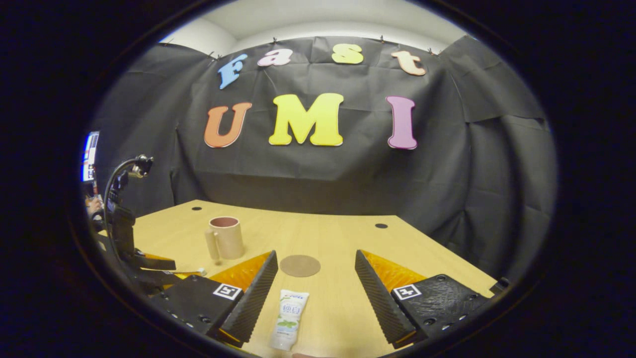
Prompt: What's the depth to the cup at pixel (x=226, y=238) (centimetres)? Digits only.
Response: 30.5

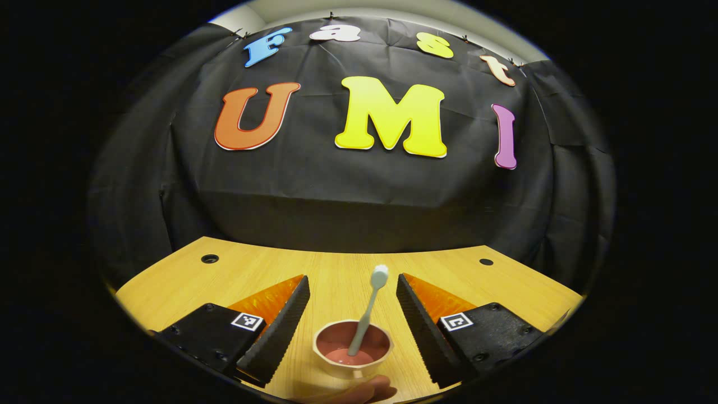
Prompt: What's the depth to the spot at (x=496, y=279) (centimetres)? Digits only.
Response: 31.8

